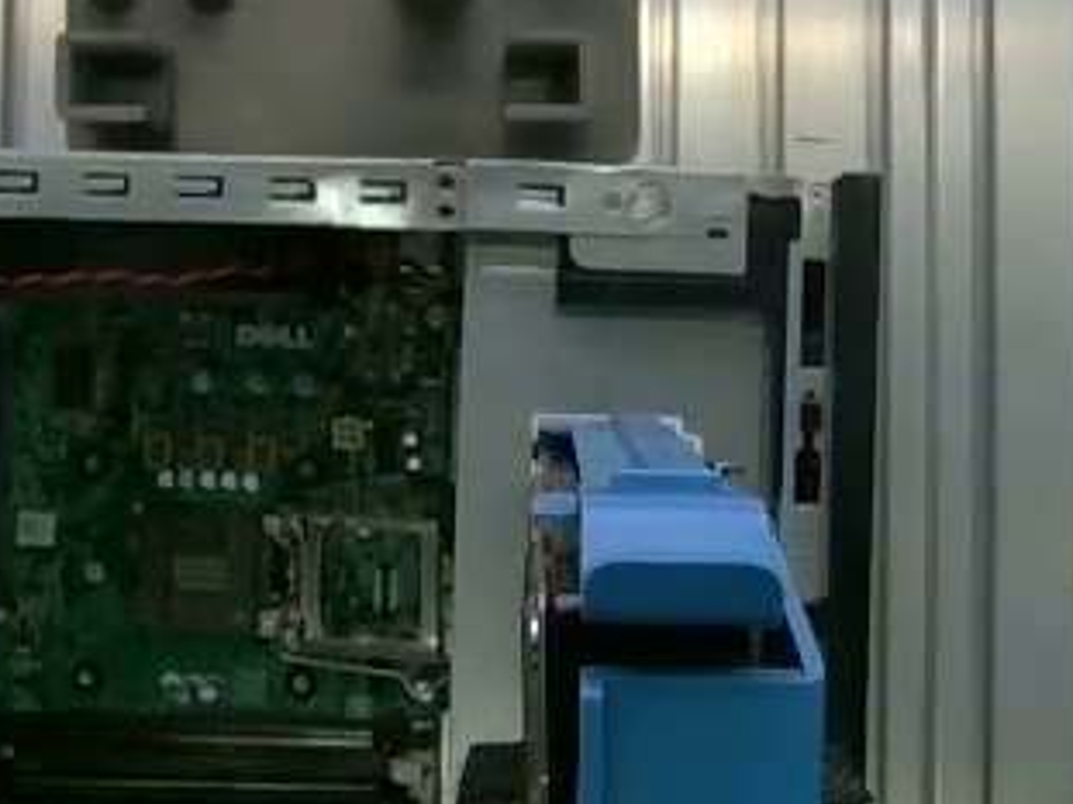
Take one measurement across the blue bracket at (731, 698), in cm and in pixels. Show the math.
True span ~ 2.1 cm
Edges: (579, 711), (823, 691)
Span in pixels = sqrt((823 - 579)**2 + (711 - 691)**2) = 245 px
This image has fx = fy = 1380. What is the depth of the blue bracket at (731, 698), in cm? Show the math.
Depth = focal length * true span / span in pixels = 1380 * 2.1 / 245 = 11.8 cm
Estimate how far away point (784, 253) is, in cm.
33.8
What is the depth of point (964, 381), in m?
0.511
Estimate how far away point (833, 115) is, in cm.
51.3
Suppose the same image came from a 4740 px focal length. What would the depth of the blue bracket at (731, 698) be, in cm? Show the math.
Depth = focal length * true span / span in pixels = 4740 * 2.1 / 245 = 40.6 cm
